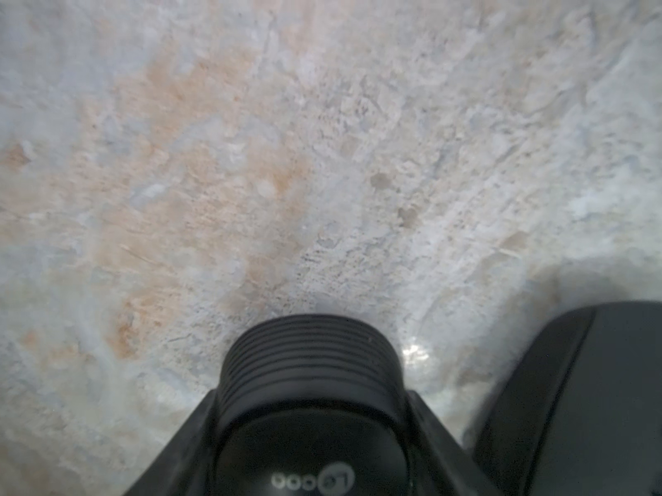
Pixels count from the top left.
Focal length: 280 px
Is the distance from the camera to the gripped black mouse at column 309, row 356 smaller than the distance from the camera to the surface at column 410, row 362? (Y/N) Y
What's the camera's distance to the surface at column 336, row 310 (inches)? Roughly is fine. 4
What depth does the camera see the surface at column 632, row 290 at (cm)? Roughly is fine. 9
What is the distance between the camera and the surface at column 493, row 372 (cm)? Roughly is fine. 10
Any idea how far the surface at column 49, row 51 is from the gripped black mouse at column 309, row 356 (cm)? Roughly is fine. 11
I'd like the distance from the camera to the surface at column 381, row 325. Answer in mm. 96
